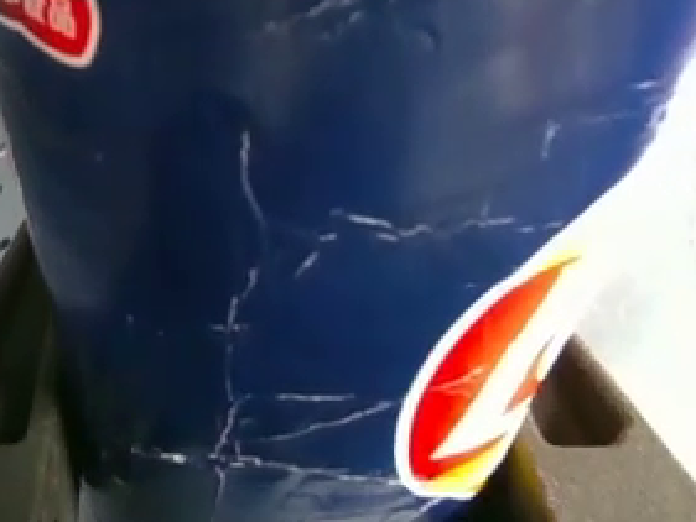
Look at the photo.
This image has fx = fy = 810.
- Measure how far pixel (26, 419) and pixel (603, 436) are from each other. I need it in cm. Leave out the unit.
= 5.9
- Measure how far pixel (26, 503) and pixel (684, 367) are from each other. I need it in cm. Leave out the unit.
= 26.5
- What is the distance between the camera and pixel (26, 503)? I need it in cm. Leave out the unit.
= 6.8
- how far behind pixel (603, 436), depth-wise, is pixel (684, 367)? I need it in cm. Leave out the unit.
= 20.5
